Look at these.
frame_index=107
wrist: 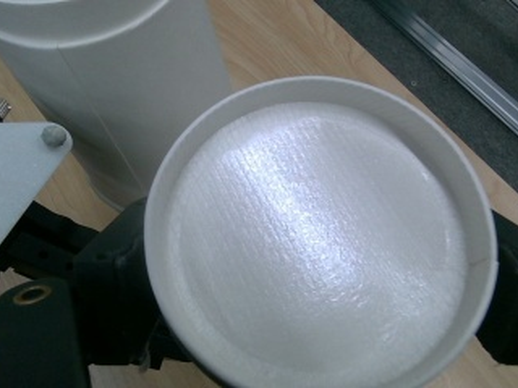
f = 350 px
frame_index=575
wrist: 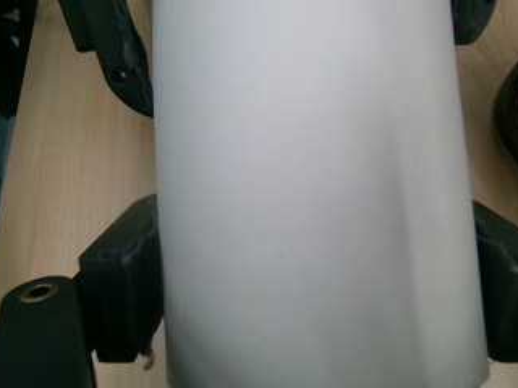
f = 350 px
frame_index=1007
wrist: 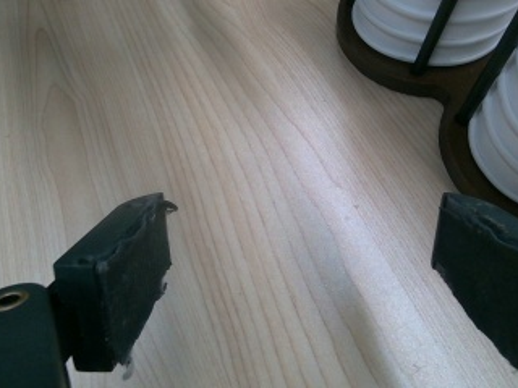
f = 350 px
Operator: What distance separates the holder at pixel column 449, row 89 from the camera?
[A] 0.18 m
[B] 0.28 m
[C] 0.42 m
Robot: [A]
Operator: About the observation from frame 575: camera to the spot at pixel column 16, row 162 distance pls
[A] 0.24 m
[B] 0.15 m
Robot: [A]
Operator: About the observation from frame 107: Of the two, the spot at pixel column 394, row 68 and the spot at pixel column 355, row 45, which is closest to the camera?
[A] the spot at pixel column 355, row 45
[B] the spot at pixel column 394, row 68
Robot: [A]
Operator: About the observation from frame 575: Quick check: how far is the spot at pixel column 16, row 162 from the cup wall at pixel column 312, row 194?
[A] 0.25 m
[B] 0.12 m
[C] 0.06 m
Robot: [A]
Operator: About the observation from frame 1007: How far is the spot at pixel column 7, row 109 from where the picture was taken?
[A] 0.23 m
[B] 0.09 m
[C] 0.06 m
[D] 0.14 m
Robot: [A]
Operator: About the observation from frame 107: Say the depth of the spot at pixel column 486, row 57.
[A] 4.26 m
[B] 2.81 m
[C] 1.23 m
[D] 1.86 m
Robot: [C]
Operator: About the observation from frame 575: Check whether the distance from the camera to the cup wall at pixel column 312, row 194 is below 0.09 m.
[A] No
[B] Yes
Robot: [B]
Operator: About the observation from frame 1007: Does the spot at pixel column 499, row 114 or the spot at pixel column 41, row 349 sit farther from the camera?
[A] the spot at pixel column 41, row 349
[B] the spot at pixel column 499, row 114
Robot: [B]
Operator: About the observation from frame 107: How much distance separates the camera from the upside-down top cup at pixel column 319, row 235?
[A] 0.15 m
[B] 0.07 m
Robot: [B]
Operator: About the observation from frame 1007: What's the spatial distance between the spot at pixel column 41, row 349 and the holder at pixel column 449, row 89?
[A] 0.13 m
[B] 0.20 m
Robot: [B]
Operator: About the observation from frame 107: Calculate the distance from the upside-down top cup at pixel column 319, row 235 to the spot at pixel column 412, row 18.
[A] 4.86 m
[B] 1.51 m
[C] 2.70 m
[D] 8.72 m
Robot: [B]
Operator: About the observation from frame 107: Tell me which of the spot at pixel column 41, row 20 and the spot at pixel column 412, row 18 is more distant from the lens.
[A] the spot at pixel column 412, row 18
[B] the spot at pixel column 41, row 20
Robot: [A]
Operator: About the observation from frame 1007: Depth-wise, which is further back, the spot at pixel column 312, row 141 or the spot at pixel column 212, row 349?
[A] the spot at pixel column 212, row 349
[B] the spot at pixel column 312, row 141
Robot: [B]
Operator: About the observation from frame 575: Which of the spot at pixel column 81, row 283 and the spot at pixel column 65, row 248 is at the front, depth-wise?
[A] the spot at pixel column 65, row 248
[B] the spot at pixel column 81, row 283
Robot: [B]
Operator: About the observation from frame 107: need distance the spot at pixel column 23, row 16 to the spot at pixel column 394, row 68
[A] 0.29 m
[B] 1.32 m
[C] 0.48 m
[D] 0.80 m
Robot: [B]
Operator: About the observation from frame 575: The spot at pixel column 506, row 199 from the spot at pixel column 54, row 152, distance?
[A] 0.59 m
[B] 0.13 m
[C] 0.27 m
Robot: [C]
